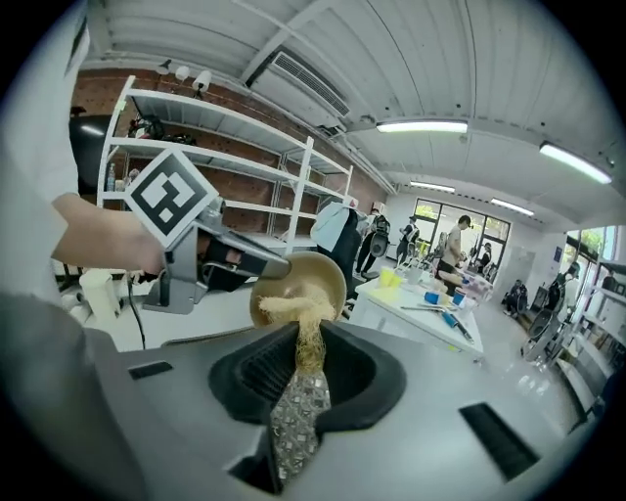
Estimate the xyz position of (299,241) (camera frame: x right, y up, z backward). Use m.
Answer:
(-0.176, 0.100, -2.250)

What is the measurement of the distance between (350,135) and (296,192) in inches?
84.65

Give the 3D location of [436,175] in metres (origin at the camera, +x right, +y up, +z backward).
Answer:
(2.994, 1.721, -2.687)

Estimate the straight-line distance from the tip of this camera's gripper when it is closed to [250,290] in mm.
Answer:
1844

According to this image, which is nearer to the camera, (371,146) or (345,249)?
(345,249)

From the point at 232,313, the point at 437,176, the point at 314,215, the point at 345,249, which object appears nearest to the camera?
the point at 345,249

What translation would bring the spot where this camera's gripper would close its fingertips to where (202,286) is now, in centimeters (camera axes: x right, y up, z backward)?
(-11.6, 0.9, -3.6)

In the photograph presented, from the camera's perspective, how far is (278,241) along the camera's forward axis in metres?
1.966

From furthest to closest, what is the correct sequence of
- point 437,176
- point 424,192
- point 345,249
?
point 424,192 → point 437,176 → point 345,249

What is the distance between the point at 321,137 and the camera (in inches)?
93.64

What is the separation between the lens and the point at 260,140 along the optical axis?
1.603 m

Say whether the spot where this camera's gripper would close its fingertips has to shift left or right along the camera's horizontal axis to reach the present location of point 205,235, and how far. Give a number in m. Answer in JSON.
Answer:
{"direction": "left", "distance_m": 0.095}

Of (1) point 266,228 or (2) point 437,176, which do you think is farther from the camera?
(2) point 437,176

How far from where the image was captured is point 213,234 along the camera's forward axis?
12.3 cm

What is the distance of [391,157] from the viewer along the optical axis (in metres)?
3.079

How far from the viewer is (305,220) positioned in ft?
9.099

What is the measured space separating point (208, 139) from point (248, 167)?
0.772 m

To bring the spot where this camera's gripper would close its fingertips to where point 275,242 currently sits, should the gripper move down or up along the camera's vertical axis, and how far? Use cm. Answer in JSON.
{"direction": "up", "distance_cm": 12.4}

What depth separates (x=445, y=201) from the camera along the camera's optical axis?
3629mm

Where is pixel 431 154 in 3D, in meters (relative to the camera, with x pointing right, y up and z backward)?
(2.501, 1.943, -2.246)

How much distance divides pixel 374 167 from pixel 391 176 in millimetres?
1491

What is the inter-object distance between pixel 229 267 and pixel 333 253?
107.0 centimetres

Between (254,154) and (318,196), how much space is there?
1401 millimetres

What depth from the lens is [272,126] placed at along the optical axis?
5.950 feet

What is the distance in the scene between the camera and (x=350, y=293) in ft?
4.092

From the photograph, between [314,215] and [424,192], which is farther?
[424,192]

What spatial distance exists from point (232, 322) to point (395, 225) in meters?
5.459
